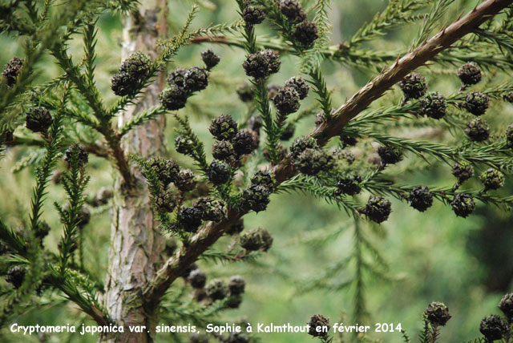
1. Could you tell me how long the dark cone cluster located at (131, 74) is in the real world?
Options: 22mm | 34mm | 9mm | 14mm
34mm
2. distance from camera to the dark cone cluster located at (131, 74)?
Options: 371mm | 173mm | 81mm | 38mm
371mm
